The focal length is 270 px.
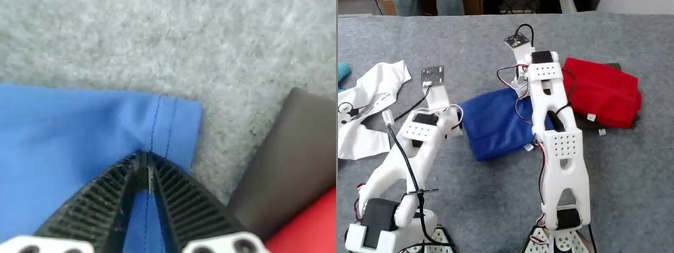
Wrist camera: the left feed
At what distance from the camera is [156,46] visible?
0.111 meters

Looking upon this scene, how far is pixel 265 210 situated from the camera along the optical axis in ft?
0.405

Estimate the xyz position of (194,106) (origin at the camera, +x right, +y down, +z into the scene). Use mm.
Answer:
(12, -9, 118)

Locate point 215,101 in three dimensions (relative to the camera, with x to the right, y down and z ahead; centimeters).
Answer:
(2.2, -1.1, 12.0)

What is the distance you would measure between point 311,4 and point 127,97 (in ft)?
0.273

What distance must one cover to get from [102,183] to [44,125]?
0.122ft

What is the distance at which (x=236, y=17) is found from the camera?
0.109 m

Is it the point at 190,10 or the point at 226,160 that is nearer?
the point at 190,10

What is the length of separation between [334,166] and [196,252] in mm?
78

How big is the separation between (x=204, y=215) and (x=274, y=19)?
8.2 cm

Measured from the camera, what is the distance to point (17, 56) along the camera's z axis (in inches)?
4.34

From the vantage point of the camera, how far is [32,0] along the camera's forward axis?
104mm

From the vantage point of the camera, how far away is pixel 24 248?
0.242 feet

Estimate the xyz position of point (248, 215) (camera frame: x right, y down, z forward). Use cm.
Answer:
(3.8, 4.1, 12.6)

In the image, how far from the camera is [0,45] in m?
0.109

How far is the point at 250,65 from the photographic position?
0.378 ft

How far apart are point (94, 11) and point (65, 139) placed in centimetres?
5.5

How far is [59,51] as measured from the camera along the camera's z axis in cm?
11.0

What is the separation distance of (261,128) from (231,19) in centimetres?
5.0

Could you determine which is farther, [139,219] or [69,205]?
[139,219]
